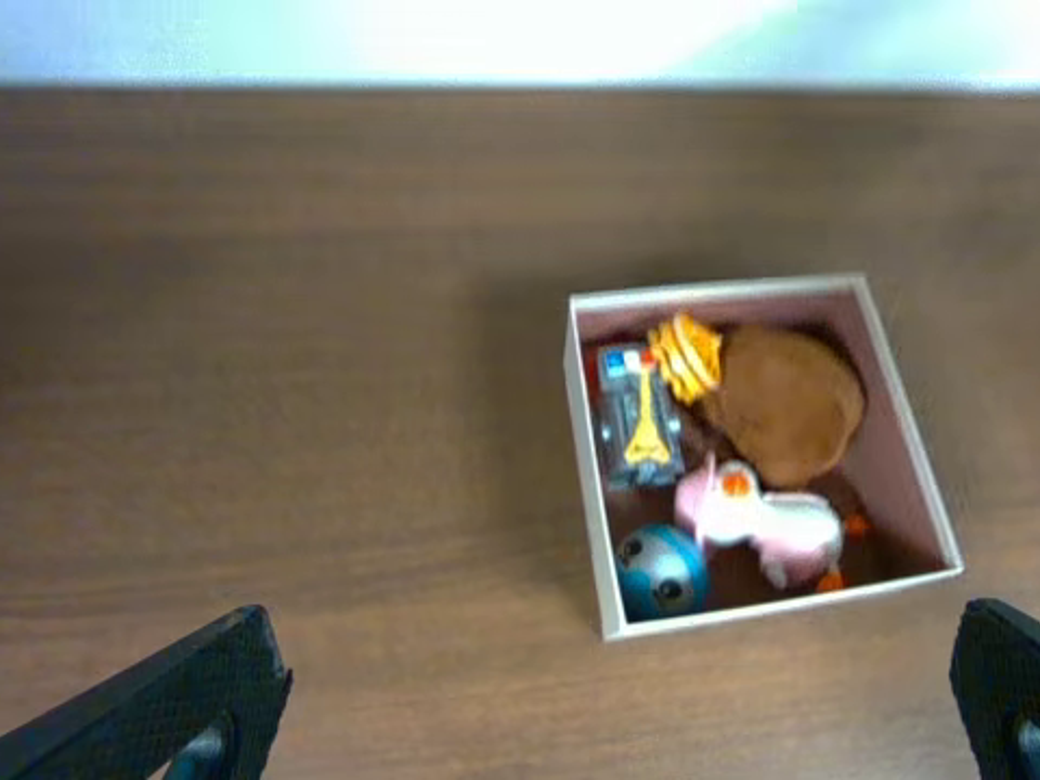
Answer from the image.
> Suppose a toy car drives from the brown plush animal straight to the photo's left side. Does it have to cross the middle of the photo?
A) no
B) yes
B
> Of the two upright gridlines in a rule-of-thirds overlay, which one, right or left, is more distant from the brown plush animal?
A) right
B) left
B
